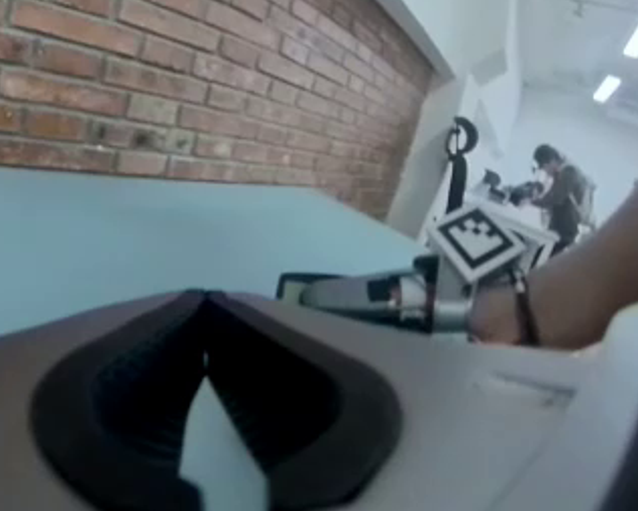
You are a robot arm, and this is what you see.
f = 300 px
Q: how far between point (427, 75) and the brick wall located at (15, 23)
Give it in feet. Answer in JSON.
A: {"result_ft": 5.7}
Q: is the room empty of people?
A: no, someone is there
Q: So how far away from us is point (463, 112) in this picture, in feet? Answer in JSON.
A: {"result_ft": 5.2}
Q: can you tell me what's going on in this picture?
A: it's a close-up view past black gripper fingers over a pale blue surface beside a brick wall, with an arm and a device carrying a square marker on the right and a person at a table in the background.
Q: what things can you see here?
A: a brick wall, a pale blue surface, black gripper fingers, a black-and-white square marker, someone's arm, and a person standing by a white table in the background.
